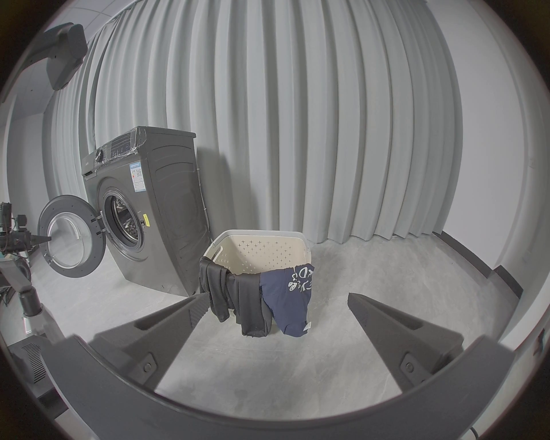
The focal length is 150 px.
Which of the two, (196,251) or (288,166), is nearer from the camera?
(196,251)

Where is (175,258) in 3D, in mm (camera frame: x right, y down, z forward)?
(-457, 177, 596)

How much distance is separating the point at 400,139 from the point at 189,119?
1.52 meters

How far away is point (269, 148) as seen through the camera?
0.87 m

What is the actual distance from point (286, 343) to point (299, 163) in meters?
0.96

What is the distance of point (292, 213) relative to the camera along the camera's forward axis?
103.1 cm

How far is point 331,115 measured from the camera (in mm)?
776

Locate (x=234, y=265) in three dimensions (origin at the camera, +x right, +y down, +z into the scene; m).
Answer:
(-0.205, 0.225, 0.716)

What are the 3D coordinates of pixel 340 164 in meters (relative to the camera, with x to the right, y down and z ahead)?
(0.443, -0.382, 0.936)

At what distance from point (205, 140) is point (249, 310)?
99.3 cm

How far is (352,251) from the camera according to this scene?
1048 mm

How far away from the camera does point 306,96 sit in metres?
0.77

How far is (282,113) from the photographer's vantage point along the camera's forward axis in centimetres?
81.5

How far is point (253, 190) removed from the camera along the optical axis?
3.469ft

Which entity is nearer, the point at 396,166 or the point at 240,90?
the point at 240,90

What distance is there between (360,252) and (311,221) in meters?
0.45

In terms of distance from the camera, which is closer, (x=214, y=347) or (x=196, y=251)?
(x=214, y=347)

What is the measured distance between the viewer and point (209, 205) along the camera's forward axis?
3.382 feet

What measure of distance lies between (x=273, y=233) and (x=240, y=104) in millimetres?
830

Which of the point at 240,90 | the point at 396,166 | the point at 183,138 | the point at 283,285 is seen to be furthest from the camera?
the point at 396,166

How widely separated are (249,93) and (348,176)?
85.7cm

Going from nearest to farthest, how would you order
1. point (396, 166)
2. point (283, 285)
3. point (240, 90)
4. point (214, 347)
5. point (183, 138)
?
1. point (283, 285)
2. point (214, 347)
3. point (183, 138)
4. point (240, 90)
5. point (396, 166)

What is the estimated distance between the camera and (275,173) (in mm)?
966
